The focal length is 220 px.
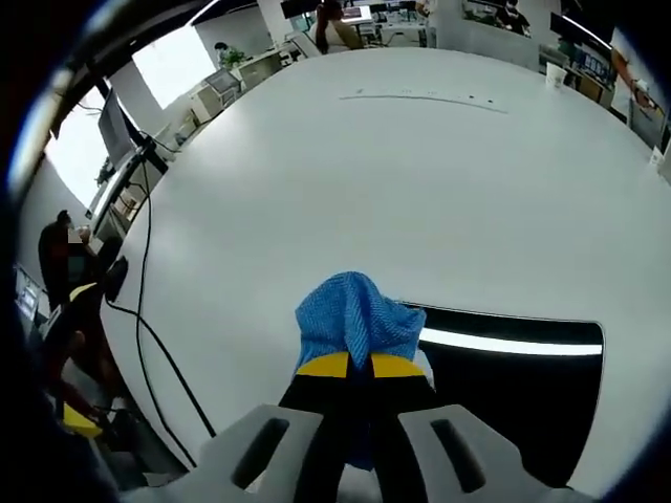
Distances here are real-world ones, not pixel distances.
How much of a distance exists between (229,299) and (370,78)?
0.490 metres

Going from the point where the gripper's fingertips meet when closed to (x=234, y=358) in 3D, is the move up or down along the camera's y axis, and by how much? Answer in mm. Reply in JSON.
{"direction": "down", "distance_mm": 29}

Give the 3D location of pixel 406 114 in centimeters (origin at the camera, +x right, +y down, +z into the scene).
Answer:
(8.3, -19.8, 25.8)

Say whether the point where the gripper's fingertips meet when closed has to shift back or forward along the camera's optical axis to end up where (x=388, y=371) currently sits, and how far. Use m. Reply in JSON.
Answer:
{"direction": "back", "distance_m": 0.042}

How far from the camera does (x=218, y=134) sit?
37.9cm

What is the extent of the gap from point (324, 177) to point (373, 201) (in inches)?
2.53

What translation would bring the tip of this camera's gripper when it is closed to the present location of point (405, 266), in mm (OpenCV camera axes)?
(31, -47, 29)

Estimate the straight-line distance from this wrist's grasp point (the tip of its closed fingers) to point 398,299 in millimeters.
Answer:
39

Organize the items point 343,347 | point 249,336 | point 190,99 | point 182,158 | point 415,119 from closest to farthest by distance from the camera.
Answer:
point 343,347, point 249,336, point 415,119, point 182,158, point 190,99

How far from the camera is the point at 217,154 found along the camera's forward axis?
1.052 feet

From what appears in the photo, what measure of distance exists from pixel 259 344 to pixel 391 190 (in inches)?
6.81

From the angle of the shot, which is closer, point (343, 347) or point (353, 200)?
point (343, 347)

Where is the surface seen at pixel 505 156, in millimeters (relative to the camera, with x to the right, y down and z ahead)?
(186, -116, 191)

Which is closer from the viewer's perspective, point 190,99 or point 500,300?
point 500,300

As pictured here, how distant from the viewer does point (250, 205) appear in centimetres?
22.4

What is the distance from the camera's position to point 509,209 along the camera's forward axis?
16.0cm

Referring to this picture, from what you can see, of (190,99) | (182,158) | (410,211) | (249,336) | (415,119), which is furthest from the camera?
(190,99)

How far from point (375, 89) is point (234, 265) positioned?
0.377 meters

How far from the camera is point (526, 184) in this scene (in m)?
0.168

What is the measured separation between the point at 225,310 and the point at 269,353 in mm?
60

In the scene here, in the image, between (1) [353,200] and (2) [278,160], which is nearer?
(1) [353,200]

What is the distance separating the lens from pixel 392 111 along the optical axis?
0.877 feet

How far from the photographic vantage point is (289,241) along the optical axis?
7.44 inches

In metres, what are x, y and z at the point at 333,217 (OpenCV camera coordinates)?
(-0.012, -0.033, 0.191)

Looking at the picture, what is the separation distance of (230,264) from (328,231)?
0.335 feet

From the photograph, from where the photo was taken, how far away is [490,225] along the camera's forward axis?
0.157 meters

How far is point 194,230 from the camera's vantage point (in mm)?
232
